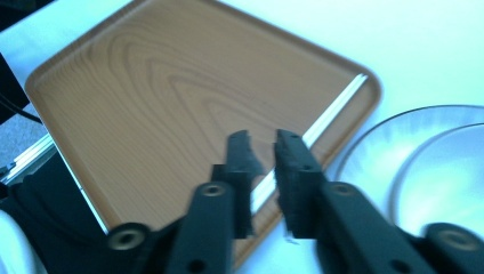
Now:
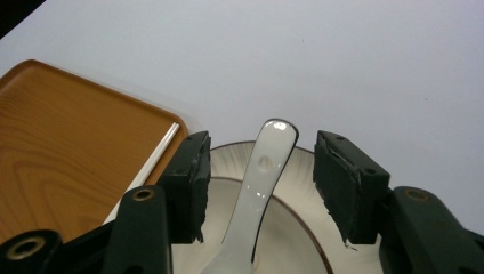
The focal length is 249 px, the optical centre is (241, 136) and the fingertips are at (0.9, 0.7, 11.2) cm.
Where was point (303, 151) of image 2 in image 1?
out of view
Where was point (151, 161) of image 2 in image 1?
[336, 107]
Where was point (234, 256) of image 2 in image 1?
out of view
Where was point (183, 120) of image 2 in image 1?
[377, 74]
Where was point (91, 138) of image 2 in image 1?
[257, 71]
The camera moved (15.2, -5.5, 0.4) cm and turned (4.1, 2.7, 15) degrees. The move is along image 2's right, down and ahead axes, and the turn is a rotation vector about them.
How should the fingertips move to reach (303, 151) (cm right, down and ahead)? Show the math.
Match in image 1: out of view, so can't triangulate
Estimated depth ~ 16.8 cm
Right of the camera = (x - centre x) * depth / focal length = (303 - 241) * 16.8 / 249 = 4.2 cm
Down from the camera = (y - centre y) * depth / focal length = (151 - 136) * 16.8 / 249 = 1.0 cm
From the fingertips = (right, down, depth) - fingertips = (4.2, 1.0, 16.8) - (0.9, 0.7, 11.2) = (3.3, 0.3, 5.6) cm
Between the fingers? no
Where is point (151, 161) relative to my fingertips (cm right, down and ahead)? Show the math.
Match in image 1: (336, 107)
Lens distortion: small
With the camera's turn undone = (336, 107) rotated by (-4.1, -2.7, -15) degrees = (314, 104)
Shift in x = 314 - 151 = 163 px
Pixels from centre = 314 - 241 = 73 px
Depth = (focal length * move right - pixels from centre * move ahead) / shift = (249 * 15.2 - 73 * 0.4) / 163 = (3784.8 - 29.2) / 163 = 3755.6 / 163 = 23.0 cm
Right of the camera = (x - centre x) * depth / focal length = (151 - 241) * 23.0 / 249 = -8.3 cm
Down from the camera = (y - centre y) * depth / focal length = (161 - 136) * 23.0 / 249 = 2.3 cm
From the fingertips = (right, down, depth) - fingertips = (-8.3, 2.3, 23.0) - (0.9, 0.7, 11.2) = (-9.2, 1.6, 11.8) cm
Between the fingers? no
